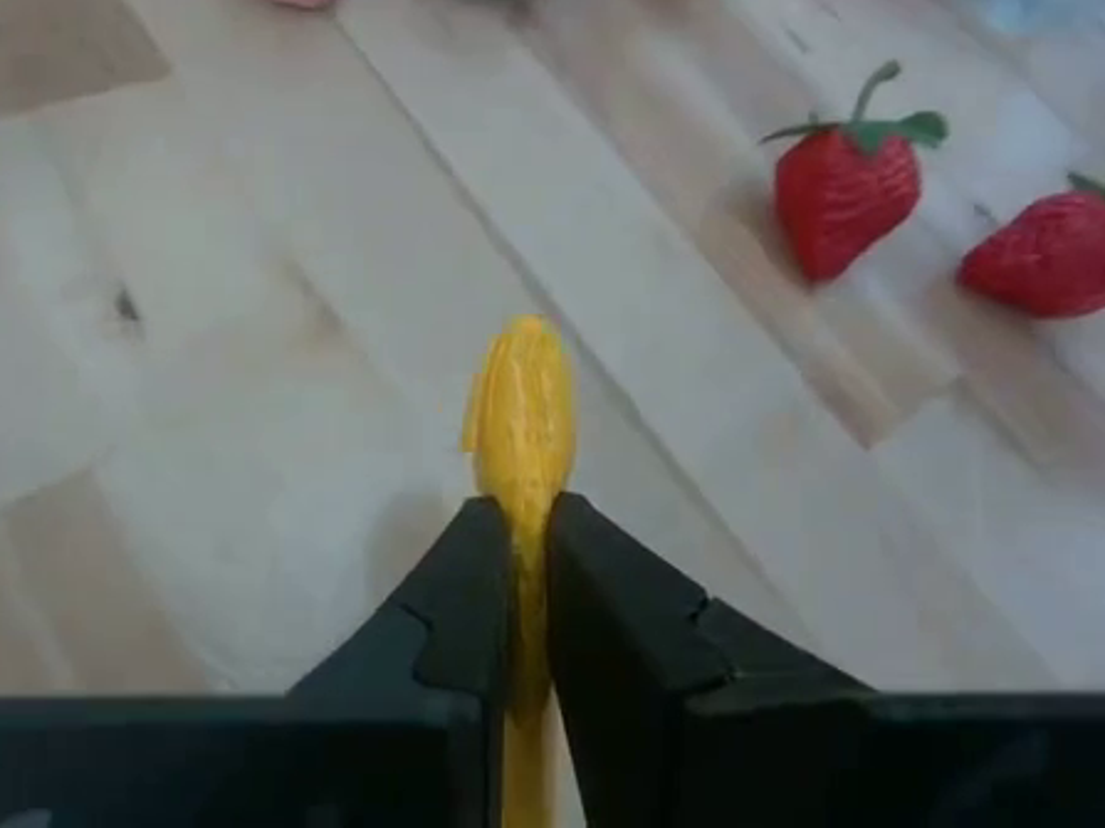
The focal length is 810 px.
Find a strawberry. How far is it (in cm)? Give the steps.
Location: (846, 189)
Endpoints: (828, 122), (893, 228)
Span in pixels = sqrt((893 - 828)^2 + (228 - 122)^2) = 124 px
Physical span ≈ 2.9 cm
Depth = focal length * physical span / span in pixels = 810 * 2.9 / 124 = 18.9 cm
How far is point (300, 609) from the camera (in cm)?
12.8
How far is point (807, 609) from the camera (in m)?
0.154
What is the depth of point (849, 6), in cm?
26.6
